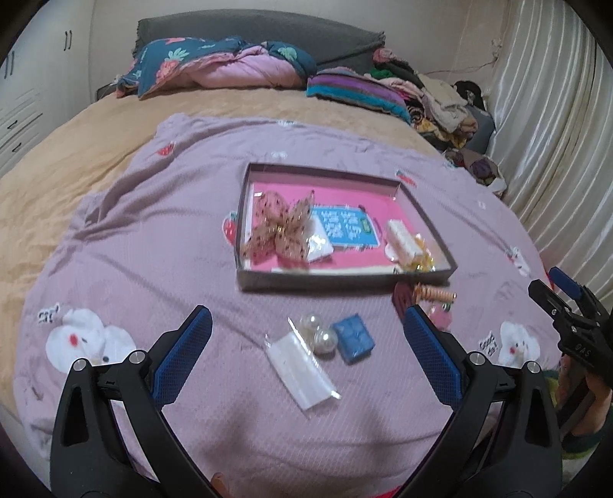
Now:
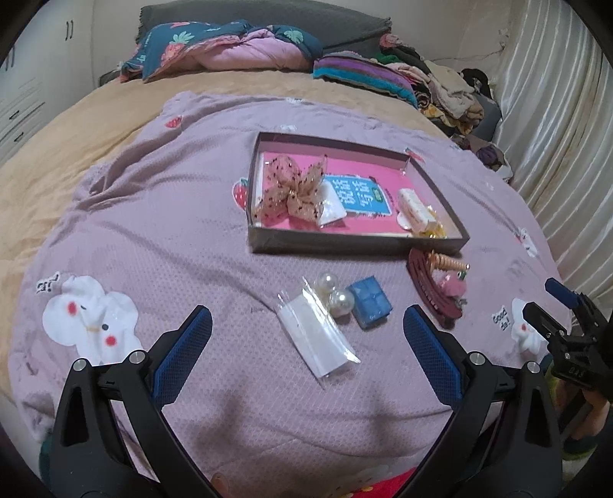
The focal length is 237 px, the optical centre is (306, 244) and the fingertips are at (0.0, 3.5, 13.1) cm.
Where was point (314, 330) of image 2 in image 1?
[299, 367]
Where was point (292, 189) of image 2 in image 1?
[280, 226]
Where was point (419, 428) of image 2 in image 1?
[401, 452]
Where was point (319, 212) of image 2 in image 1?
[306, 250]
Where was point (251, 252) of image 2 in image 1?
[241, 290]
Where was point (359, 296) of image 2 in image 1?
[342, 334]
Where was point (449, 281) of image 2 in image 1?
[434, 313]
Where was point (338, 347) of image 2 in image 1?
[321, 383]
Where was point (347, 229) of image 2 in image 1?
[334, 264]
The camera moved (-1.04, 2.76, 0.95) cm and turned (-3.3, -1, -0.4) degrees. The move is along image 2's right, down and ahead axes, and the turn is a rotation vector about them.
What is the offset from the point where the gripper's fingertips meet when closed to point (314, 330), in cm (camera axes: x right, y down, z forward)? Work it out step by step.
In image 1: (299, 367)
Lens distortion: too large to triangulate
Depth ≈ 18.3 cm
Right of the camera ≈ 0.7 cm
Down from the camera ≈ 7.0 cm
From the fingertips = (right, down, depth) - fingertips = (0.7, 7.0, 18.3) - (0.0, 3.5, 13.1) = (0.7, 3.5, 5.2) cm
Between the fingers? no
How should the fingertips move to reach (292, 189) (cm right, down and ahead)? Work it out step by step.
In image 1: (280, 226)
Lens distortion: small
With the camera's turn undone = (280, 226) rotated by (3.3, 1, 0.4) degrees = (284, 212)
Parallax in y = 212 - 189 = 23 px
Pixels from centre = 212 - 244 = -32 px
Depth = (focal length * move down - pixels from centre * move ahead) / parallax = (237 * 2.76 - (-32) * 0.95) / 23 = (654.12 - (-30.4)) / 23 = 684.52 / 23 = 29.8 cm
Right of the camera = (x - centre x) * depth / focal length = (292 - 306) * 29.8 / 237 = -1.8 cm
Down from the camera = (y - centre y) * depth / focal length = (189 - 244) * 29.8 / 237 = -6.9 cm
From the fingertips = (right, down, depth) - fingertips = (-1.8, -6.9, 29.8) - (0.0, 3.5, 13.1) = (-1.8, -10.4, 16.7) cm
Between the fingers? no
